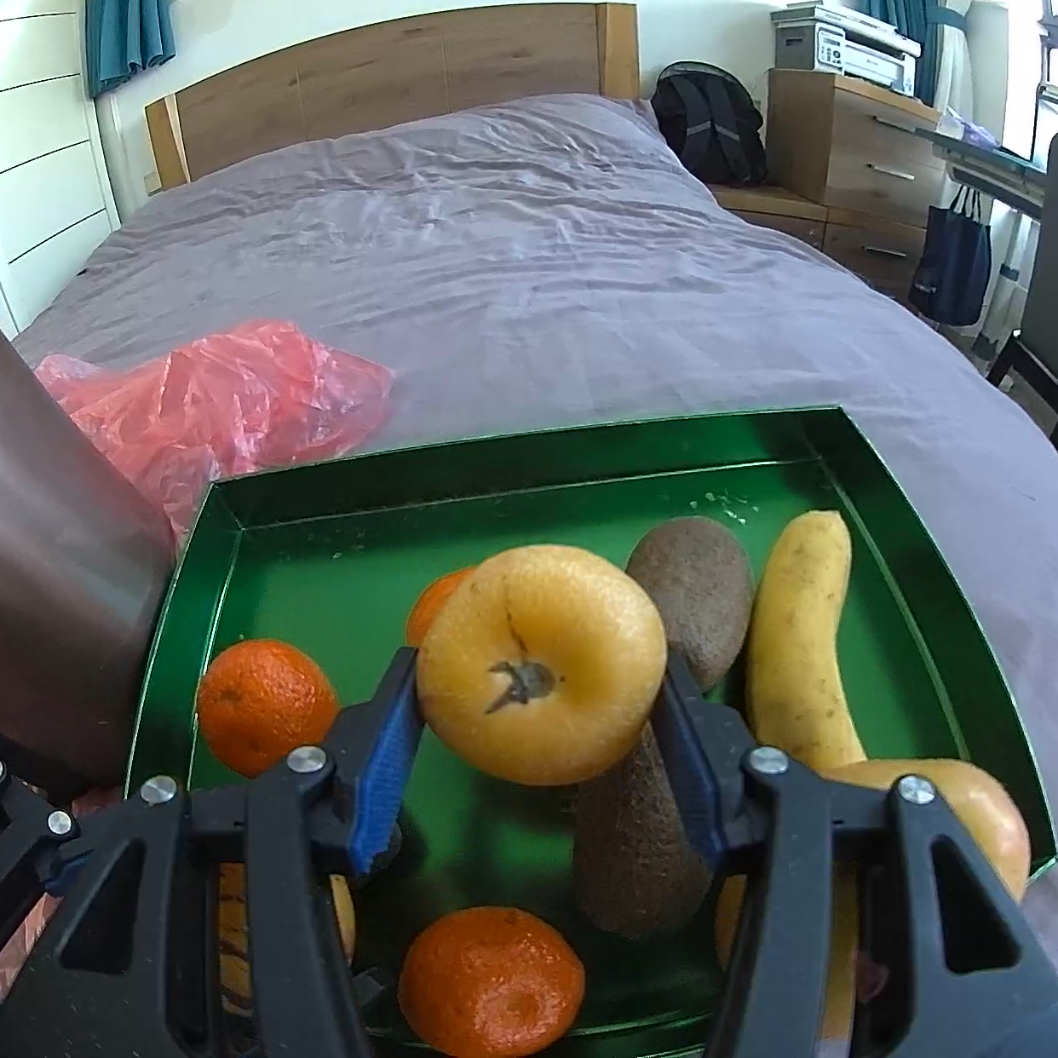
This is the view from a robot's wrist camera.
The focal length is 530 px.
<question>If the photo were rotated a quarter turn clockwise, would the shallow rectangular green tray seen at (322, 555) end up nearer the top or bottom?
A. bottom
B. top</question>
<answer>B.</answer>
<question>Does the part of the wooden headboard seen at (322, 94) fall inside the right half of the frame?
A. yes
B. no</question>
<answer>B.</answer>
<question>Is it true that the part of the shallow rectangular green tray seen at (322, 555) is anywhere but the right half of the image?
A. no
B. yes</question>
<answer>B.</answer>
